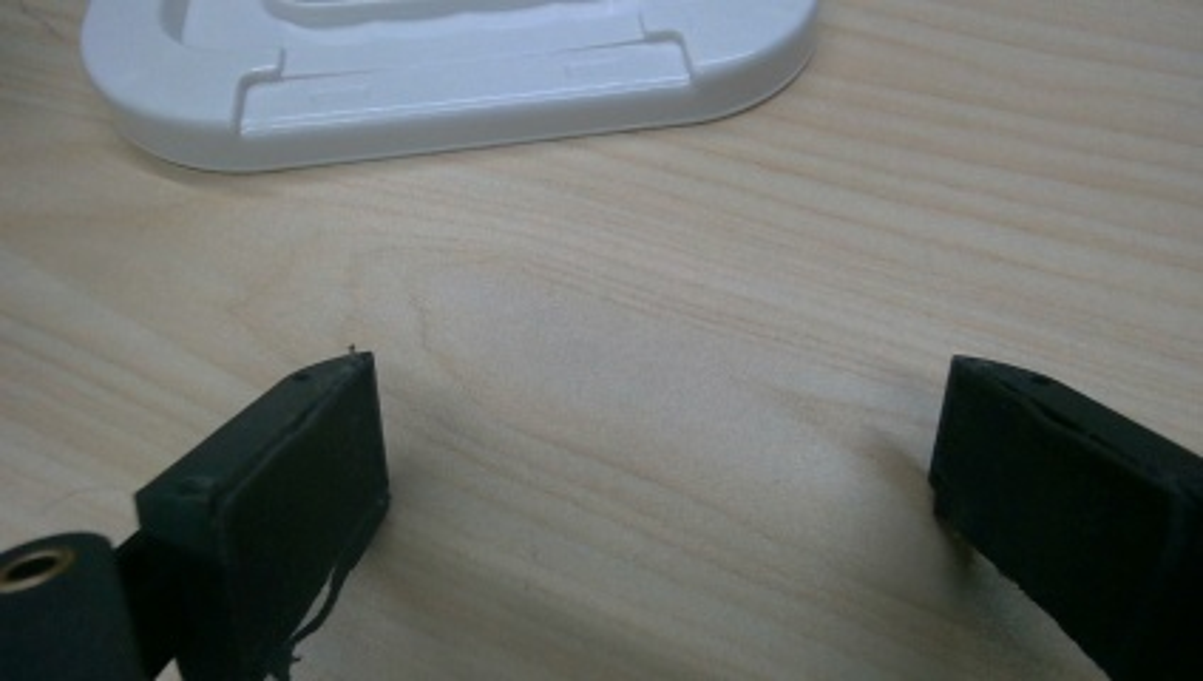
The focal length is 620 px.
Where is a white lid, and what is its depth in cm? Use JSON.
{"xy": [248, 83], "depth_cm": 12.8}
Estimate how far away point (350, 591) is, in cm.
9.1
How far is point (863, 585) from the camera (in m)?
0.09
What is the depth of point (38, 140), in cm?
13.6
